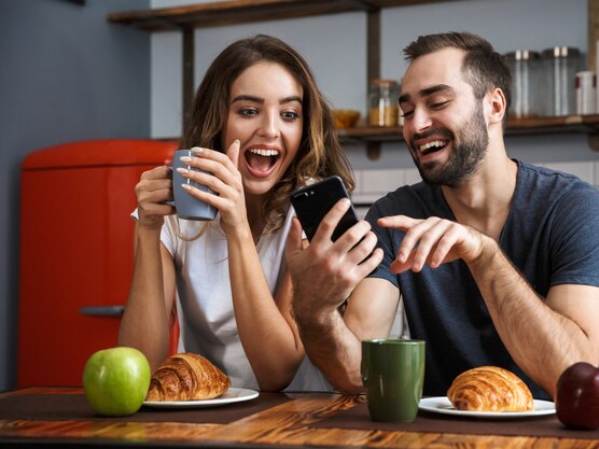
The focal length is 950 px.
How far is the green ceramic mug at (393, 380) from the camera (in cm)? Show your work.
Endpoints: (392, 339), (392, 422)
Physical size ≈ 11.8 cm
Size in the image = 422 - 339 = 83 px
Distance = focal length * physical size / size in the image = 950 * 11.8 / 83 = 135.1 cm
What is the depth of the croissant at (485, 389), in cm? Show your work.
Endpoints: (446, 394), (532, 394)
Physical size ≈ 12.3 cm
Size in the image = 532 - 446 = 86 px
Distance = focal length * physical size / size in the image = 950 * 12.3 / 86 = 135.9 cm
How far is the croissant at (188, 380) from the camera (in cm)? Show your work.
Endpoints: (149, 384), (230, 382)
Physical size ≈ 12.9 cm
Size in the image = sqrt((230 - 149)^2 + (384 - 382)^2) = 81 px
Distance = focal length * physical size / size in the image = 950 * 12.9 / 81 = 151.3 cm
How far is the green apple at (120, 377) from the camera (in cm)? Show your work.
Endpoints: (116, 347), (116, 416)
Physical size ≈ 10.1 cm
Size in the image = 416 - 347 = 69 px
Distance = focal length * physical size / size in the image = 950 * 10.1 / 69 = 139.1 cm
